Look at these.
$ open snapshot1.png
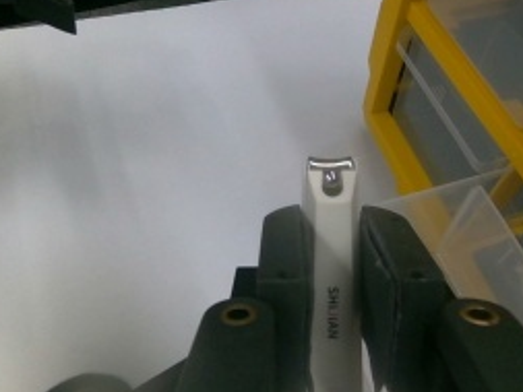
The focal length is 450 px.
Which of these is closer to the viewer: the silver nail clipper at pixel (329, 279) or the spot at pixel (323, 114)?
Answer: silver nail clipper at pixel (329, 279)
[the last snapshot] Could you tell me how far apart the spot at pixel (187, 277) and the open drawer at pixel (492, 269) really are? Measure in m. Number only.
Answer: 0.188
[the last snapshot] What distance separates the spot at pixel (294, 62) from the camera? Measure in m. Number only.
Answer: 0.421
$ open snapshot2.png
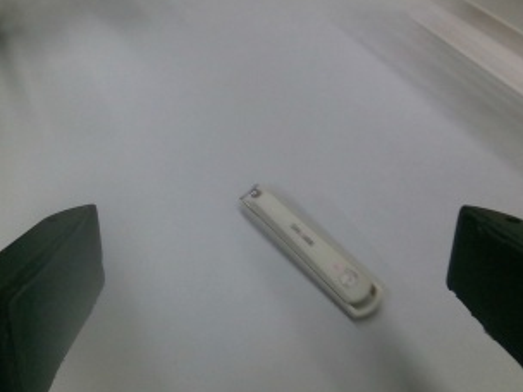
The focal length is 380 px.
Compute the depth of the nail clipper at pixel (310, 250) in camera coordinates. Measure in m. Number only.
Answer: 0.154
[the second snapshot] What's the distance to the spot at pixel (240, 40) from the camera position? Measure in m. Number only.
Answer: 0.241
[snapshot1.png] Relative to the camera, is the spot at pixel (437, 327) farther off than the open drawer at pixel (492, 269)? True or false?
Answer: false
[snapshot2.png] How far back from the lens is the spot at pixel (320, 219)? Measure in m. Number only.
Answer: 0.171
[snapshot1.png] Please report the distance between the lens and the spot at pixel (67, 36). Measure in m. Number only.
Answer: 0.442
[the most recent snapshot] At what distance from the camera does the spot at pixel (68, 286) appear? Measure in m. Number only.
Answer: 0.074
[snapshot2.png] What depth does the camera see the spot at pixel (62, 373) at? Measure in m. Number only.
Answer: 0.150
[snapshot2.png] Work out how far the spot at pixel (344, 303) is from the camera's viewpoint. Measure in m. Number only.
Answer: 0.147
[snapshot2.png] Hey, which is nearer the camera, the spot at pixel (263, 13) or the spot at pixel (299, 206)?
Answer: spot at pixel (299, 206)
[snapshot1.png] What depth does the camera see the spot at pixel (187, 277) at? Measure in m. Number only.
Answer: 0.303
